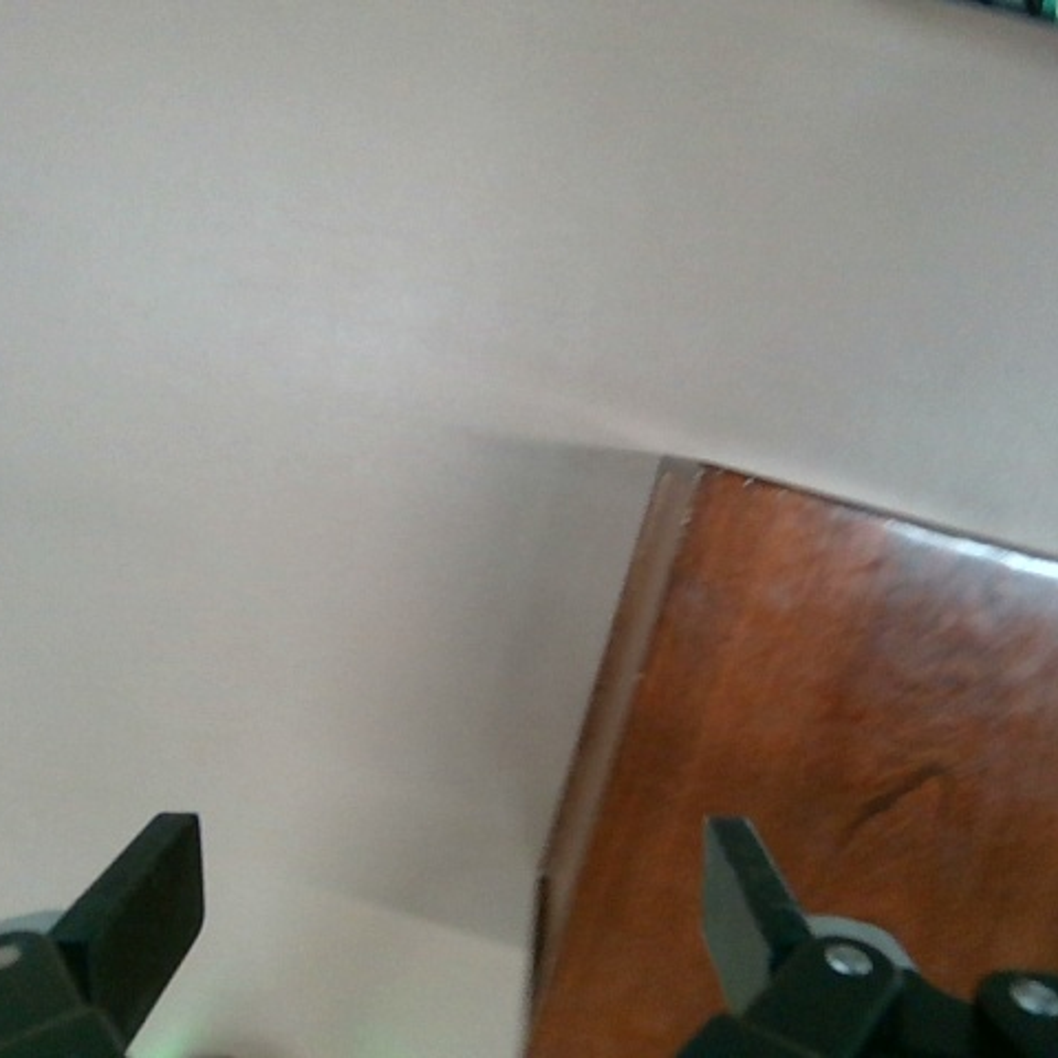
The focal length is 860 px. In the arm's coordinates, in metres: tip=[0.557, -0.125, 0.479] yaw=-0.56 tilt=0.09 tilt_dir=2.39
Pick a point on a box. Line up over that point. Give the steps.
Box: at (854, 772)
Spot straight below the gripper: (547, 574)
Offset right in the picture ~ 0.161 m
Offset up in the picture ~ -0.077 m
Picture right, in the arm's axes = (cos(yaw), sin(yaw)) = (cos(-0.56), sin(-0.56)) = (0.847, -0.531)
Picture up, in the arm's axes = (-sin(yaw), cos(yaw)) = (0.531, 0.847)
Move = offset right * picture right + offset up * picture up = 0.161 * (0.847, -0.531) + (-0.077) * (0.531, 0.847) = (0.095, -0.151) m
New position = tip + move = (0.557, -0.125) + (0.095, -0.151) = (0.652, -0.276) m
Distance to move = sqrt(0.095**2 + (-0.151)**2) = 0.178 m
Lined up before moving (within 0.02 m)? 0.178 >= 0.02, so no
